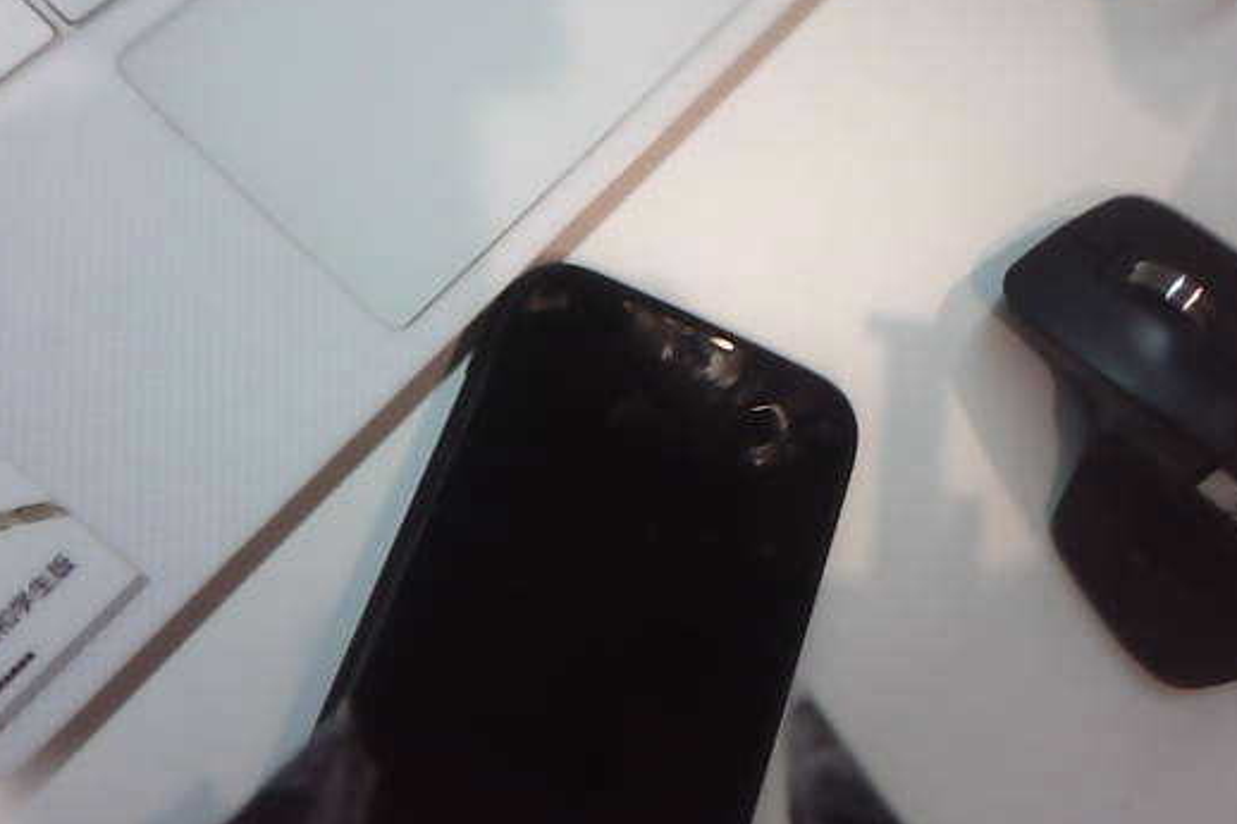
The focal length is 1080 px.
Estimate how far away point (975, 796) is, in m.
0.24
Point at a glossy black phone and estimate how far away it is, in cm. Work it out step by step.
Location: (562, 681)
Endpoints: (393, 551), (792, 668)
Apparent size = √((792 − 393)² + (668 − 551)²) = 416 px
Actual size ≈ 8.1 cm
Distance = focal length × actual size ÷ apparent size = 1080 × 8.1 ÷ 416 = 21.0 cm
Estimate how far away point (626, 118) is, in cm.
22.5
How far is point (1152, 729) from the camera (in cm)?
25.5
